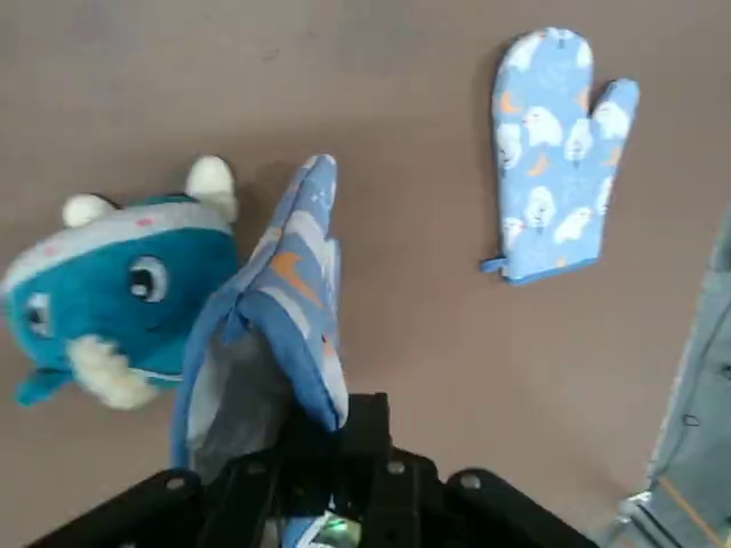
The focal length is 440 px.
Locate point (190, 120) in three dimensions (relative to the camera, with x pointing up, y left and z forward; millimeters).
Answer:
(132, 149, 366)

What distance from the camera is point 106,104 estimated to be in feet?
1.131

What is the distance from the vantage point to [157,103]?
35.5 cm

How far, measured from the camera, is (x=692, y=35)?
1.553 feet

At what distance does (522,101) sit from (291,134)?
0.222m

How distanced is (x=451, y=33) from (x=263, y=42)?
170mm

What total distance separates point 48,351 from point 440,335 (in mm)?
398

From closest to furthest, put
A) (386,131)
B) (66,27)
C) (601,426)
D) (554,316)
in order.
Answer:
(66,27) → (386,131) → (554,316) → (601,426)

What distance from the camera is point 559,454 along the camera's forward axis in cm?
70.9

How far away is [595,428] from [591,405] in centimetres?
5.6

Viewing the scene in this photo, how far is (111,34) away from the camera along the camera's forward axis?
12.94 inches

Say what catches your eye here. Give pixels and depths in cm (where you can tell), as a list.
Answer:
- doll (109, 297): 23.3 cm
- mitt (287, 297)

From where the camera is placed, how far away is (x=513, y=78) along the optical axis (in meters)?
0.410

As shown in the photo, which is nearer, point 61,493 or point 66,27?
point 66,27

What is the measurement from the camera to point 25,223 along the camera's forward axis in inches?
14.20

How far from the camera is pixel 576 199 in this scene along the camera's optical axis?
495 mm

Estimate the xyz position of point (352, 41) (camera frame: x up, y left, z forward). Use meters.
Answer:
(0.205, 0.014, 0.379)

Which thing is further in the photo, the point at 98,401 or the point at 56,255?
the point at 98,401
